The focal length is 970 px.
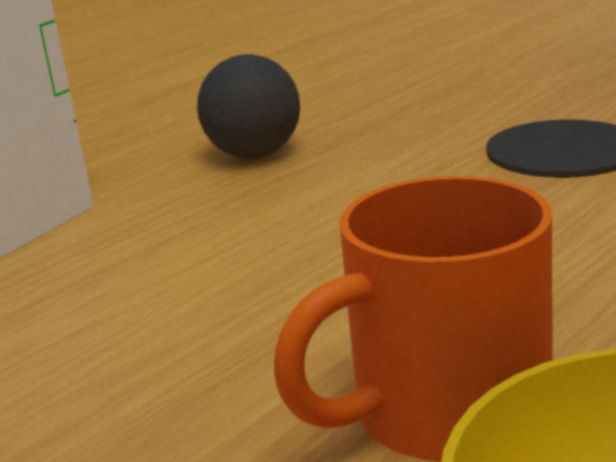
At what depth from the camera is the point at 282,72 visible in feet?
1.99

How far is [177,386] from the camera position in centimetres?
38.9

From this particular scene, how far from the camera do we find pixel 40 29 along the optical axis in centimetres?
52.6

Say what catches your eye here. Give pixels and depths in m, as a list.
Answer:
- mug (428, 308): 0.305 m
- coaster (564, 148): 0.579 m
- ball (248, 106): 0.590 m

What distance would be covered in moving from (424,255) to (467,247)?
17 millimetres

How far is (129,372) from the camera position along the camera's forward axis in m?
0.40

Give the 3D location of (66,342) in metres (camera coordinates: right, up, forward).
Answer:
(-0.107, -0.050, 0.432)

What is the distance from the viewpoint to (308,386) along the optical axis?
31.2 centimetres

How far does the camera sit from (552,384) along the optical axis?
29.4 cm

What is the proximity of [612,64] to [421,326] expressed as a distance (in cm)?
51.0

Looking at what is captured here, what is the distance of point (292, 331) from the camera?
303mm

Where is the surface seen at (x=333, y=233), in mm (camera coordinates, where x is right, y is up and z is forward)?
(14, -1, 510)

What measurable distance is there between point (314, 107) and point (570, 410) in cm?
45.8

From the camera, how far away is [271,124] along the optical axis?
1.961 feet
